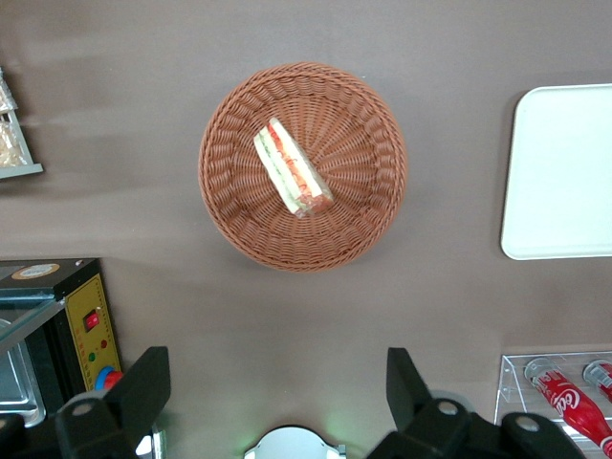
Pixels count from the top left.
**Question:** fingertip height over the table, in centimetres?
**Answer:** 43.8cm

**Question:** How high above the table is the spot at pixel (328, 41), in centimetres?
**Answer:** 0.0cm

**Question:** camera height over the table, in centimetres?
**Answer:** 57.9cm

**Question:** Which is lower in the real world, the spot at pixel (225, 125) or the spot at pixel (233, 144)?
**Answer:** the spot at pixel (233, 144)

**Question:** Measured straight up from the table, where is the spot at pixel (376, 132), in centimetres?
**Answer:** 3.2cm

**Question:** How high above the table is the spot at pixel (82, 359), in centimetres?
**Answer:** 10.4cm

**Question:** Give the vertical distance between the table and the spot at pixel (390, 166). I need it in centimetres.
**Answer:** 4.3cm

